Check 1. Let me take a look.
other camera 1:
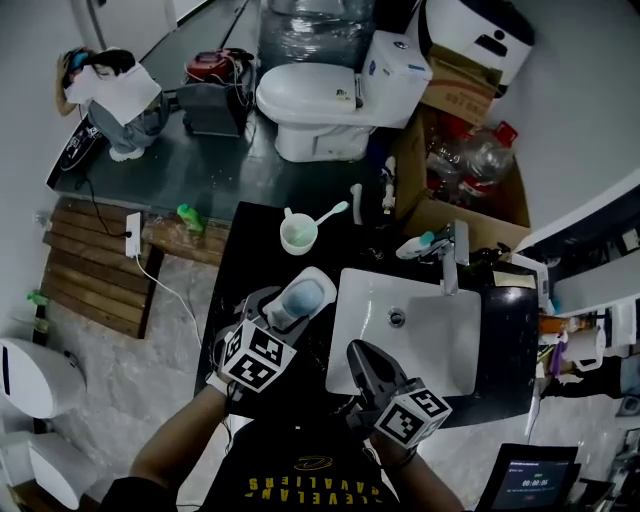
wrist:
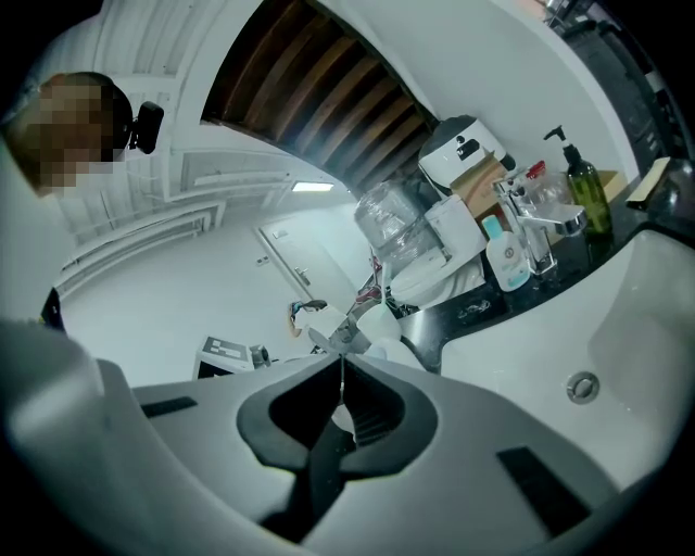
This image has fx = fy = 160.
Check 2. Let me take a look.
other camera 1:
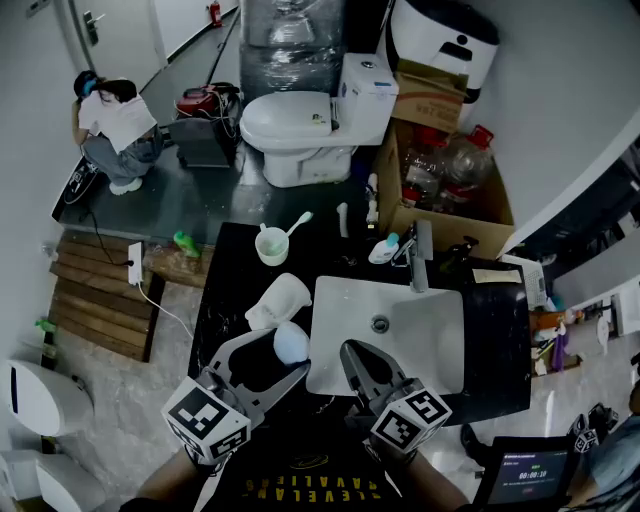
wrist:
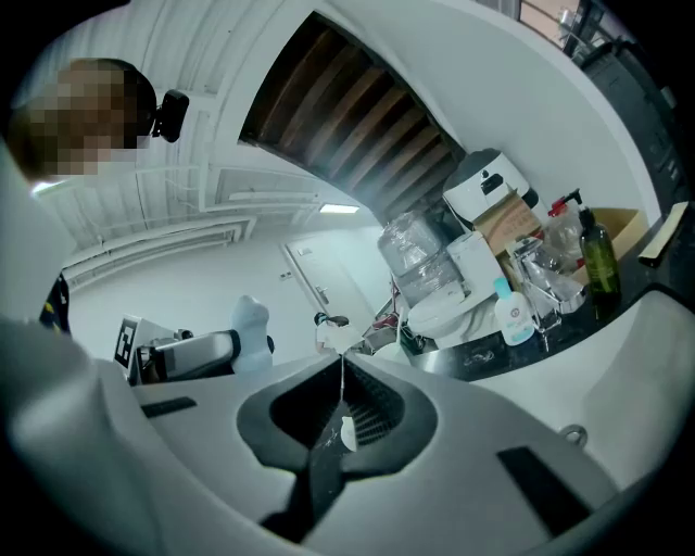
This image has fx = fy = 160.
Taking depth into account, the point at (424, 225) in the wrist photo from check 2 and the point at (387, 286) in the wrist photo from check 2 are 2.76 m apart.
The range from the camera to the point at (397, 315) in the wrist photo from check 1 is 1.32 m.
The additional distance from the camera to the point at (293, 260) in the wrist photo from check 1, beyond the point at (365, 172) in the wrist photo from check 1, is 0.69 m.
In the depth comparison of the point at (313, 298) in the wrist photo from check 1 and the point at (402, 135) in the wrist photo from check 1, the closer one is the point at (402, 135) in the wrist photo from check 1.
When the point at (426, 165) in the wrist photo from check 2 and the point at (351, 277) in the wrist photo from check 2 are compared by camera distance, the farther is the point at (351, 277) in the wrist photo from check 2.
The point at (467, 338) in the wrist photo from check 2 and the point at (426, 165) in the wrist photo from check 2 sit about 1.84 m from each other.
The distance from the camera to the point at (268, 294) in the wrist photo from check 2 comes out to 2.06 m.
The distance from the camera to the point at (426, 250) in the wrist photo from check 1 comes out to 1.21 m.
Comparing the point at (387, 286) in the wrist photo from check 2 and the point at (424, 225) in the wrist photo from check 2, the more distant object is the point at (387, 286) in the wrist photo from check 2.
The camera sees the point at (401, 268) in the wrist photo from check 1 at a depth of 1.35 m.
